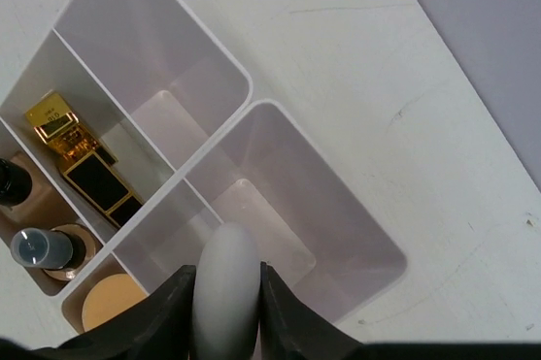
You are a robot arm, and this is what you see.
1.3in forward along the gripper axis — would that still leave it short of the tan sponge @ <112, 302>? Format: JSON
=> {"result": false}
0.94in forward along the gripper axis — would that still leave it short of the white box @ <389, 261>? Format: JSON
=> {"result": false}
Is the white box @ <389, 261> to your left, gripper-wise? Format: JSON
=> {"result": false}
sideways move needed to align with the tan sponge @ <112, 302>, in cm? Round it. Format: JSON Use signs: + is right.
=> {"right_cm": -6}
